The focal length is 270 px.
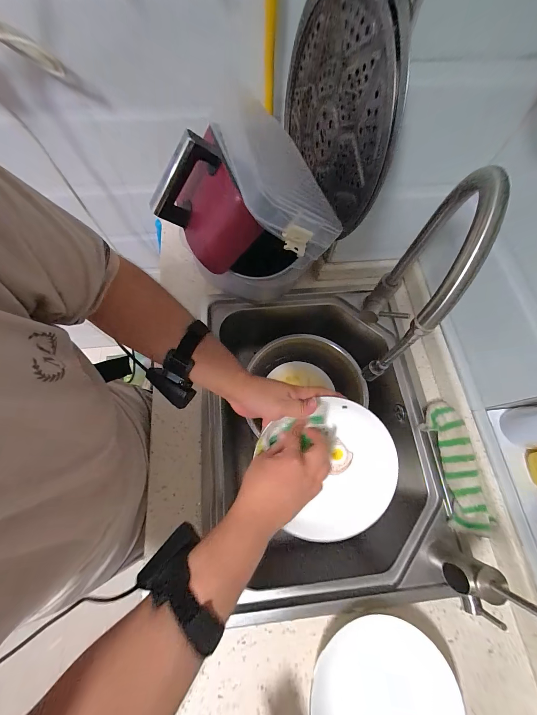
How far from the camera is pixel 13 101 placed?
0.49 meters

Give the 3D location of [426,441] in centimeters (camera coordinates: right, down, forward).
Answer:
(30.5, 16.1, 51.3)

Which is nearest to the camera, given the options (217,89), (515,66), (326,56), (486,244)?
(486,244)

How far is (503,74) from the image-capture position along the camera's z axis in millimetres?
325

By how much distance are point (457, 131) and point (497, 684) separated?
81.6cm

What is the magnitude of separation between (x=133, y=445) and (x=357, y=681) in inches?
20.22

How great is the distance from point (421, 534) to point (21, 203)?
2.285 feet

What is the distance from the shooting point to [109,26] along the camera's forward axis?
42.8 centimetres

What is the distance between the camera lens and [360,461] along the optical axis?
1.299 ft

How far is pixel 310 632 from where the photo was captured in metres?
0.41

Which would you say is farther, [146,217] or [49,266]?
[146,217]

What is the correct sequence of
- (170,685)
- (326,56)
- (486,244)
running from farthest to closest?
1. (326,56)
2. (486,244)
3. (170,685)

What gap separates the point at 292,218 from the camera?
1.225ft

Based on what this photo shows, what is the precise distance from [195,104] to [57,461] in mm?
626

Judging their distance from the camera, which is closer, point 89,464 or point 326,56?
point 89,464

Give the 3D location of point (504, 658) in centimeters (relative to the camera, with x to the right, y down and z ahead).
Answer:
(36.3, 46.4, 41.0)

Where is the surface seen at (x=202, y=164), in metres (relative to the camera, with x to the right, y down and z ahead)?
(-0.099, -0.293, 0.403)

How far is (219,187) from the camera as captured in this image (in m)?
0.43

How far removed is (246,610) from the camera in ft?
1.38

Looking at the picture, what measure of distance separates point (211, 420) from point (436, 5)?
1.964ft

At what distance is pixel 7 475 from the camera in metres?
0.19

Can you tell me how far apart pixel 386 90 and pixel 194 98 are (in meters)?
0.37
